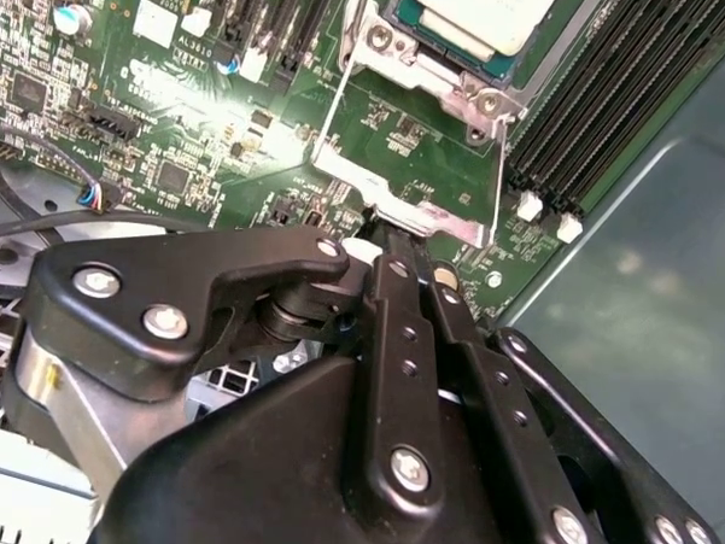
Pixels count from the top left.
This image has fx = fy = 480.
<question>what depth is the point at x=52, y=460 at
Use inches.</question>
<answer>Looks like 6.7 inches.</answer>
<question>what depth is the point at x=668, y=346 at
Use inches.</question>
<answer>Looks like 5.9 inches.</answer>
<question>what depth is the point at x=185, y=46 at
Use inches.</question>
<answer>Looks like 6.7 inches.</answer>
<question>what depth is the point at x=508, y=329 at
Use inches.</question>
<answer>Looks like 5.2 inches.</answer>
<question>what depth is the point at x=369, y=129 at
Use inches.</question>
<answer>Looks like 7.4 inches.</answer>
<question>what depth is the point at x=502, y=75 at
Use inches.</question>
<answer>Looks like 6.7 inches.</answer>
<question>Estimate the distance between the camera and the point at x=376, y=393. Use inches.</question>
<answer>3.0 inches, roughly.</answer>
<question>How far does the point at x=376, y=393 sit from the point at x=508, y=329 in inches?</question>
<answer>About 2.6 inches.</answer>
